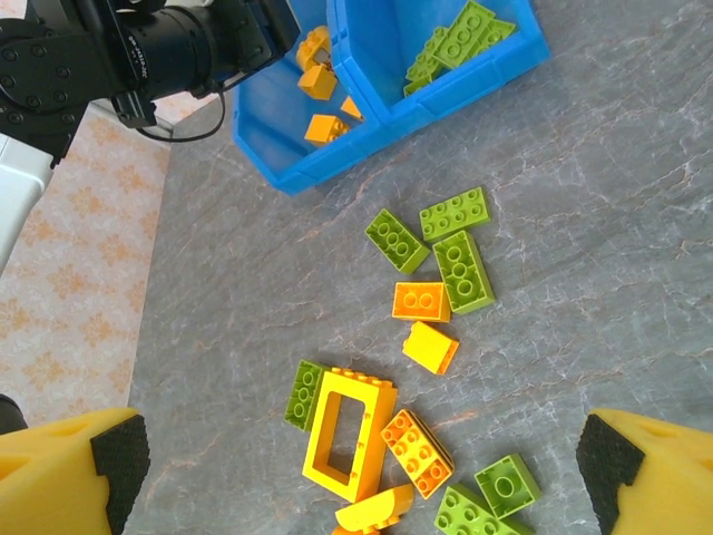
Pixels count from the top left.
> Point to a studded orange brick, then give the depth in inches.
column 417, row 449, 13.8 in
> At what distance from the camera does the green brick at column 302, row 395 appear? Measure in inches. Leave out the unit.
17.3
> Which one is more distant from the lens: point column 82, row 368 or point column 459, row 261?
point column 82, row 368
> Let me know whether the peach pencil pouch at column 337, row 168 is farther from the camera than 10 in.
Not in this picture.
